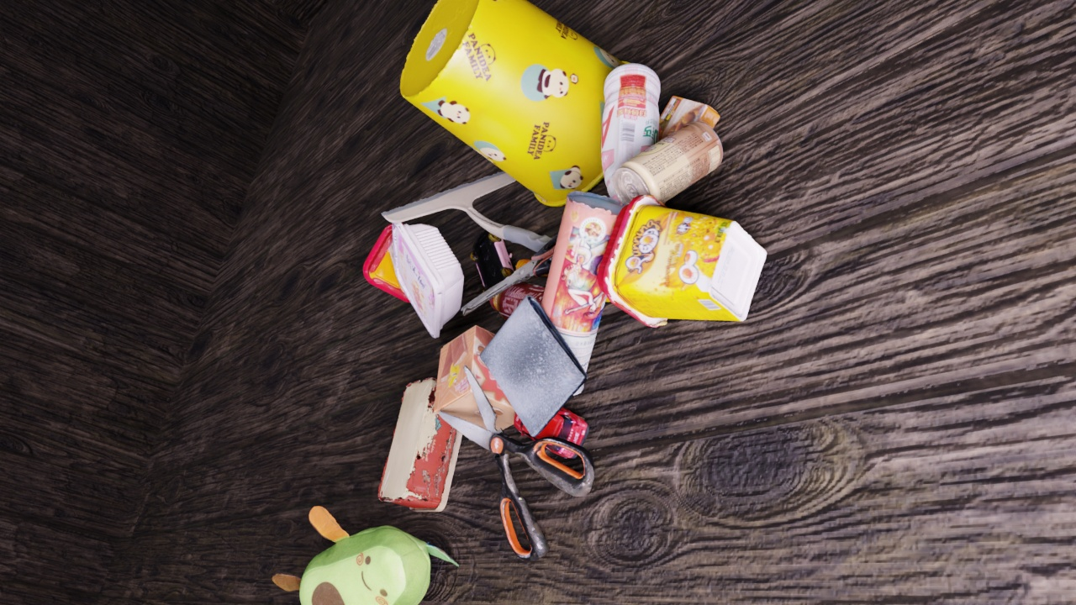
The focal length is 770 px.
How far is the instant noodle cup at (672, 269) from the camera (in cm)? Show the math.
Endpoints: (606, 248), (755, 291)
Real span ≈ 15.2 cm
Apparent span = sqrt((755 - 606)^2 + (291 - 248)^2) = 155 px
Depth = focal length * real span / apparent span = 770 * 15.2 / 155 = 75.5 cm
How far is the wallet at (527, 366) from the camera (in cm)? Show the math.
Endpoints: (527, 296), (535, 436)
Real span ≈ 14.8 cm
Apparent span = sqrt((535 - 527)^2 + (436 - 296)^2) = 140 px
Depth = focal length * real span / apparent span = 770 * 14.8 / 140 = 81.4 cm
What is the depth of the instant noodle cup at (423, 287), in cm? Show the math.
Endpoints: (393, 223), (451, 318)
Real span ≈ 16.7 cm
Apparent span = sqrt((451 - 393)^2 + (318 - 223)^2) = 111 px
Depth = focal length * real span / apparent span = 770 * 16.7 / 111 = 115.8 cm
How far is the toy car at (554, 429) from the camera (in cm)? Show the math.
Endpoints: (514, 419), (576, 455)
Real span ≈ 8.0 cm
Apparent span = sqrt((576 - 514)^2 + (455 - 419)^2) = 72 px
Depth = focal length * real span / apparent span = 770 * 8.0 / 72 = 85.6 cm
